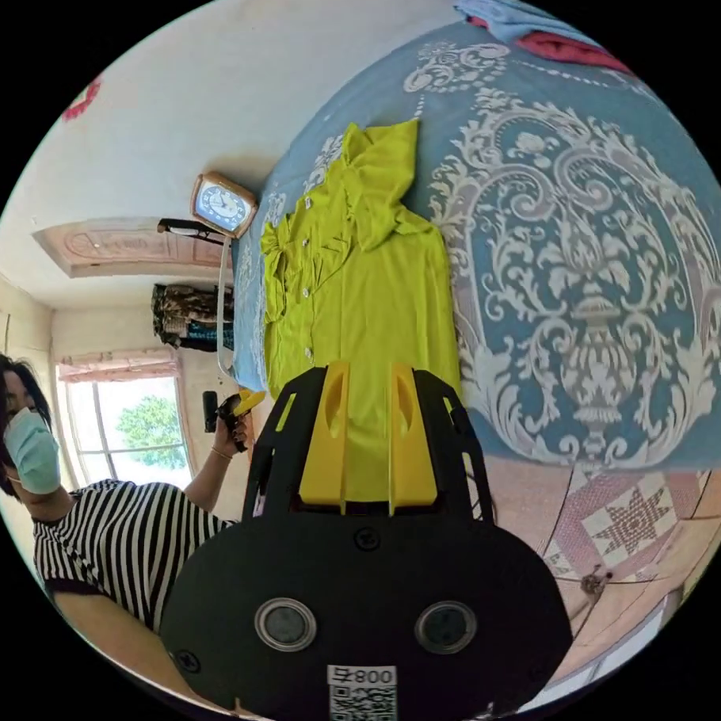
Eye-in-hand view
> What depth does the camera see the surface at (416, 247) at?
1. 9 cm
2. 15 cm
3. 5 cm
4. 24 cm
4
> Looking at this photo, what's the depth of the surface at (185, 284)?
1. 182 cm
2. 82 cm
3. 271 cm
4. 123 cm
1
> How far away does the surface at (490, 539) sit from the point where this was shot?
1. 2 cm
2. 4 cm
2
